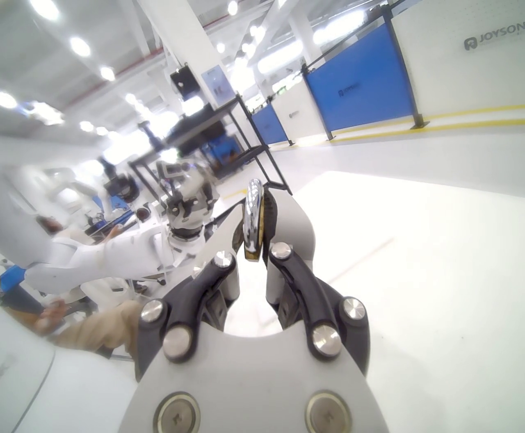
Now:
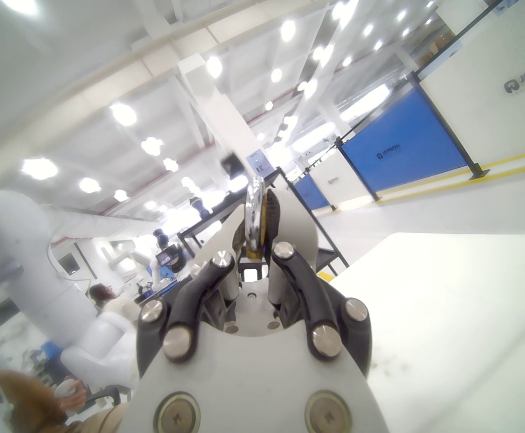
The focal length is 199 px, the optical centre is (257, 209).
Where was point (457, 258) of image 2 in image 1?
[362, 194]
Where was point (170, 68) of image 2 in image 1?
out of view
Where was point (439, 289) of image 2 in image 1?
[343, 214]
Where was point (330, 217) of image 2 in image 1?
[286, 152]
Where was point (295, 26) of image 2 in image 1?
out of view
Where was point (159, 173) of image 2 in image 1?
[94, 85]
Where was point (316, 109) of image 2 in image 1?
[287, 22]
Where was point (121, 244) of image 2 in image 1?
[57, 172]
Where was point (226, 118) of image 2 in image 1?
[177, 19]
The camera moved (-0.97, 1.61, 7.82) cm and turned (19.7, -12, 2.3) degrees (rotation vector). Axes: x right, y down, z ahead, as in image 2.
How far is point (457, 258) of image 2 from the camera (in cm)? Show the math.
Same point in image 1: (362, 194)
Lens distortion: too large to triangulate
Depth ≈ 36.6 cm
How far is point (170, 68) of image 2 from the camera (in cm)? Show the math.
Same point in image 1: out of view, so can't triangulate
Depth ≈ 274.7 cm
